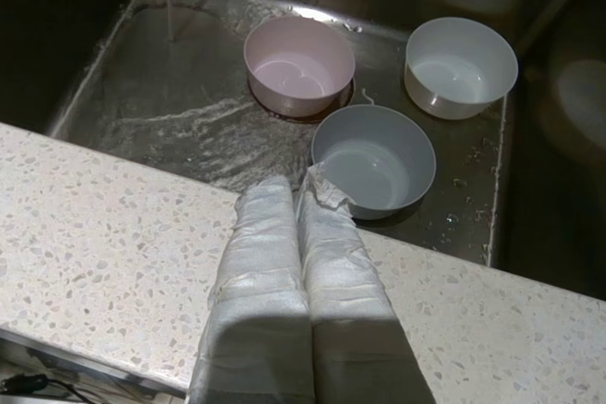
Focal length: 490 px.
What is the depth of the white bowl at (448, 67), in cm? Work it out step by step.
Physical span ≈ 11.3 cm
Edge pixels: (406, 65), (517, 72)
Apparent span = sqrt((517 - 406)^2 + (72 - 65)^2) = 111 px
Depth = focal length * physical span / apparent span = 490 * 11.3 / 111 = 49.9 cm
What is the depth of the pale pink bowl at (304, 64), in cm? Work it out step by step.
Physical span ≈ 11.6 cm
Edge pixels: (247, 72), (353, 59)
Apparent span = sqrt((353 - 247)^2 + (72 - 59)^2) = 107 px
Depth = focal length * physical span / apparent span = 490 * 11.6 / 107 = 53.1 cm
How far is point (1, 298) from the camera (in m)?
0.221
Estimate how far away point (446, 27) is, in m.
0.540
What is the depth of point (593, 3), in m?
0.435
